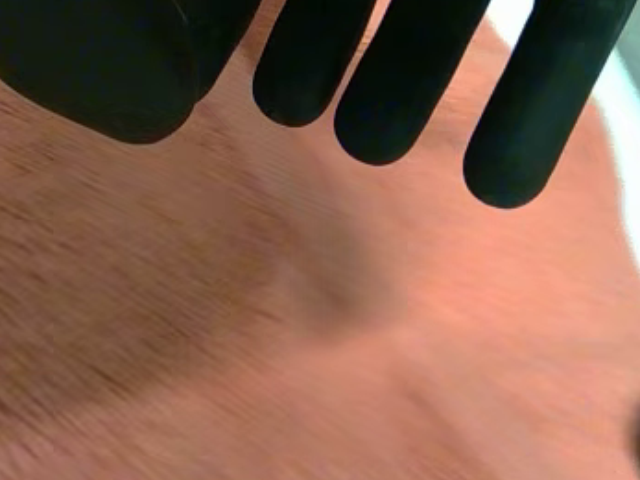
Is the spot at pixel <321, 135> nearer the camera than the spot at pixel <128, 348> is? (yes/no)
No.
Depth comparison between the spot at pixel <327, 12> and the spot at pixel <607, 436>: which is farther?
The spot at pixel <607, 436>.
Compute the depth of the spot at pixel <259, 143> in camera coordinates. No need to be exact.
Approx. 197 mm.
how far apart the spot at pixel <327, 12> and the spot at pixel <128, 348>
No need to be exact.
Approx. 78 mm.
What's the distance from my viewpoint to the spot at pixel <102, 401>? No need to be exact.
Approx. 140 mm.
